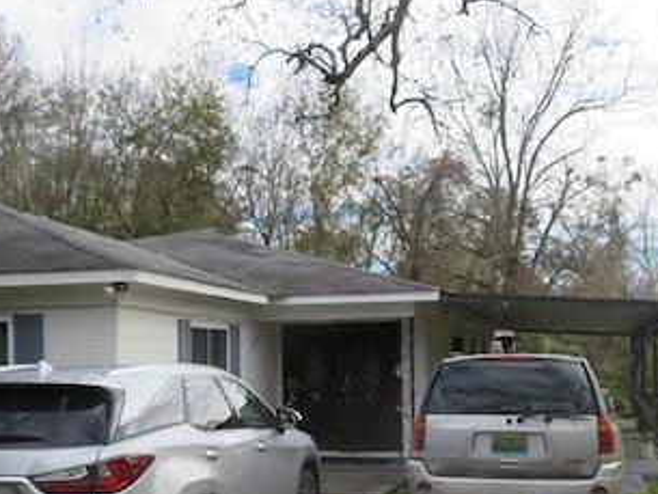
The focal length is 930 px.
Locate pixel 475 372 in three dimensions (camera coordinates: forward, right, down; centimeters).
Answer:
(805, 126, 108)

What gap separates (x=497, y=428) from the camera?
25.1 ft

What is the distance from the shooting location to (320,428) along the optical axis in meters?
15.6

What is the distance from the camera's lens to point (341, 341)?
51.7 ft

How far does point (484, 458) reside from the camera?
7.65 m

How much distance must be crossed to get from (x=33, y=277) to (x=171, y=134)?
837 inches

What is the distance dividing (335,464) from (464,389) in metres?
6.96

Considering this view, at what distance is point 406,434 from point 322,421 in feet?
5.57

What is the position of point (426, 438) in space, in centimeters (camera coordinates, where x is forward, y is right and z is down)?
(787, 83, 163)

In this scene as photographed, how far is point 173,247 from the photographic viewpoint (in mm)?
18179

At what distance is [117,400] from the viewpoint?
496cm

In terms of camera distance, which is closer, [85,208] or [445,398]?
[445,398]

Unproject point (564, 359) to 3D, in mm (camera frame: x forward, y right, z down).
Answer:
(8006, 1993, 962)

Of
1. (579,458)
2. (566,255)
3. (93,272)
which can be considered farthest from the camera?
(566,255)

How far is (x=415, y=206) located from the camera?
3232cm

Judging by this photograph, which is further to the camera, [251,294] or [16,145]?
[16,145]

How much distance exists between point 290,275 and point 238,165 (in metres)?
17.6

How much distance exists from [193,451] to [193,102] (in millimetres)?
26792

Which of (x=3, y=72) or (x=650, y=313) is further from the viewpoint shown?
(x=3, y=72)

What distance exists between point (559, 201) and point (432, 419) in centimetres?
2790

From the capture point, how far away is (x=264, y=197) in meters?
33.1

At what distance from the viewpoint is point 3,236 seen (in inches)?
476

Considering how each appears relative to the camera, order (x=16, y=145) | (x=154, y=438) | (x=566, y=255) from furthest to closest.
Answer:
(x=566, y=255)
(x=16, y=145)
(x=154, y=438)
